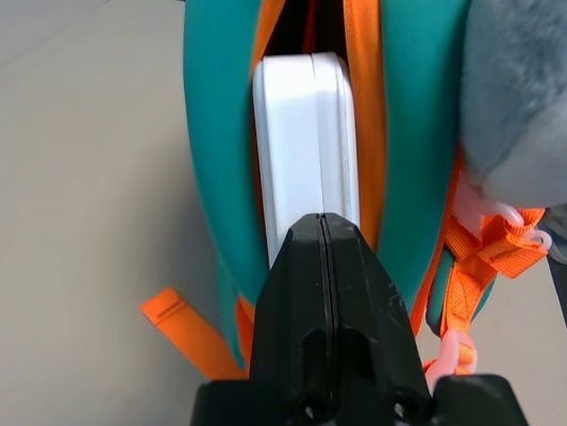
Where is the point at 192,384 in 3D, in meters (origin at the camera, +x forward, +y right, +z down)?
(0.243, -0.053, 0.099)

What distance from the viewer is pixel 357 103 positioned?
117 mm

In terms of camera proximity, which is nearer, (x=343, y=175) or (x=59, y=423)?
(x=343, y=175)

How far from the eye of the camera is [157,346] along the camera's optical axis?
0.256 m

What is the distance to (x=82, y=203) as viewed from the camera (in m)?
0.326

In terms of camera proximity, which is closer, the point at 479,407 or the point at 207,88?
the point at 479,407

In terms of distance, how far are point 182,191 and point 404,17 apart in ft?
0.888

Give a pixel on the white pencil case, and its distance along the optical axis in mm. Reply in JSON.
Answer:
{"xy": [307, 143], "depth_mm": 113}

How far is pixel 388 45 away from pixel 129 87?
1.313ft

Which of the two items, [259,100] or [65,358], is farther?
[65,358]

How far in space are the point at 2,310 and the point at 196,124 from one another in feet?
0.700

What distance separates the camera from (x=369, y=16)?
0.360ft

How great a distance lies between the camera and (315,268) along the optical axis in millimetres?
92

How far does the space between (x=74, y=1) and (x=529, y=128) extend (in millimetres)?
682

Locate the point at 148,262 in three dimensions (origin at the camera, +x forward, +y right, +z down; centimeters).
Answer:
(29.8, -9.5, 3.5)

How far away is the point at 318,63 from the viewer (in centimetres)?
11.5

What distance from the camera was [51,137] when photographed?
1.228 feet

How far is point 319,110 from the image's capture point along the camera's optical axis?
0.113 metres
